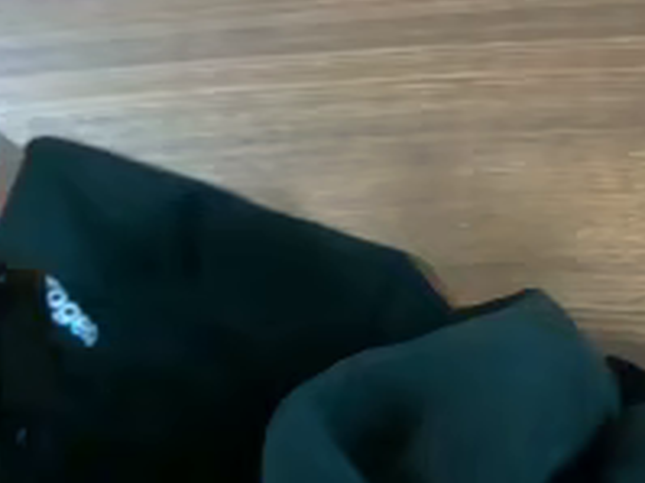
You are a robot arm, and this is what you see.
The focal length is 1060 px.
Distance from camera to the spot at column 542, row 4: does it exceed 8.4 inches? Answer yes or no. yes
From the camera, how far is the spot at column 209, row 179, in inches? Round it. 18 inches or so.
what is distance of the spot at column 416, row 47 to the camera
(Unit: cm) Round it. Its depth is about 45 centimetres.
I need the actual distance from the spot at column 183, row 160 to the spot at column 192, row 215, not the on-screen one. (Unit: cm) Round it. Approximately 3 centimetres.
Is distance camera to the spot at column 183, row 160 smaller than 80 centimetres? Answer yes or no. yes
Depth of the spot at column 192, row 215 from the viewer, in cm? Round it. About 44 centimetres from the camera.
